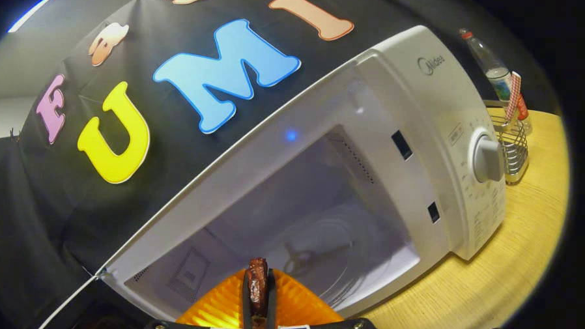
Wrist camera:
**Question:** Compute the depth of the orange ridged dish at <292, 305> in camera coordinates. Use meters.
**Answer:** 0.084

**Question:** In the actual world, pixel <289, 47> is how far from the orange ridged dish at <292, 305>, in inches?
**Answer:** 24.6

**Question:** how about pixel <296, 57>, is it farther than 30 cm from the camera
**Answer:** yes

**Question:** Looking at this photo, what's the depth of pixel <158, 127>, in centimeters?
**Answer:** 50.6

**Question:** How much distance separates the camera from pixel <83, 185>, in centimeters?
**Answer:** 46.0

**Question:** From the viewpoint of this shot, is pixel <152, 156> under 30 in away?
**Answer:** yes

